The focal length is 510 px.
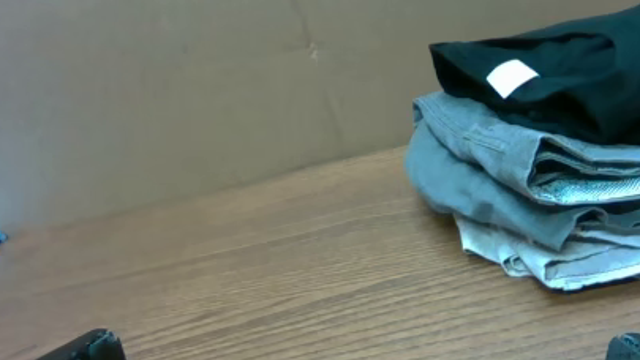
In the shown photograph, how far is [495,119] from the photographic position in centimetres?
39.3

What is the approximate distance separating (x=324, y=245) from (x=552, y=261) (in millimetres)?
219

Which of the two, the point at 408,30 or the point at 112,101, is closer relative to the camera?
the point at 408,30

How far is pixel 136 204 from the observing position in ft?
2.367

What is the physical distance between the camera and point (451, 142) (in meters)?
0.414

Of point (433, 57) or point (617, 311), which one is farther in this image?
point (433, 57)

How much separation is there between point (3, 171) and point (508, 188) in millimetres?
668

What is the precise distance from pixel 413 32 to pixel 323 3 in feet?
0.345

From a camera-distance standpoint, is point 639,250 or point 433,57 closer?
point 639,250

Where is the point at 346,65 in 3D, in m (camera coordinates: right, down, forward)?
(0.032, -0.134, 0.594)

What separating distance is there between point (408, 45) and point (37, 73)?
17.45 inches

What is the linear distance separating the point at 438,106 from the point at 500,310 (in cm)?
20.6

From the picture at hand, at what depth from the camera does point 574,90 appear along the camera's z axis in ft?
1.064

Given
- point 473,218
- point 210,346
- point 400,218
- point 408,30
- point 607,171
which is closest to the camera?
point 607,171

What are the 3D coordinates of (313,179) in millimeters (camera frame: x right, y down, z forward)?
(-6, -1, 622)

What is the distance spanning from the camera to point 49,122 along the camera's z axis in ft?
2.201

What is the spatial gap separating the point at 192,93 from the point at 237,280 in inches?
10.19

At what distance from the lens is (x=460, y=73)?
0.445 m

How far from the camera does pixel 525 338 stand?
310 millimetres

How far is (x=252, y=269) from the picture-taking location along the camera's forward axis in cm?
48.9

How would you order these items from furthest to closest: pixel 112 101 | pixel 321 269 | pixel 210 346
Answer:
pixel 112 101 → pixel 321 269 → pixel 210 346

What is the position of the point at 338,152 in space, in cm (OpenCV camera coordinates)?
(2.5, -3.5, 64.9)

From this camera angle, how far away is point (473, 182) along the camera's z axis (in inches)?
14.36
